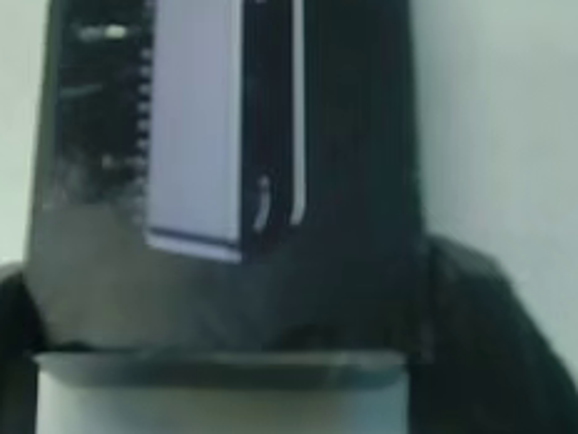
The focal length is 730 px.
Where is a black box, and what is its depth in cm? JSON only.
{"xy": [230, 200], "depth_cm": 10.4}
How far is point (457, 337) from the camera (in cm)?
8.7
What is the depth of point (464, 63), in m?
0.15
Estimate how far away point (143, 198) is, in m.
0.11
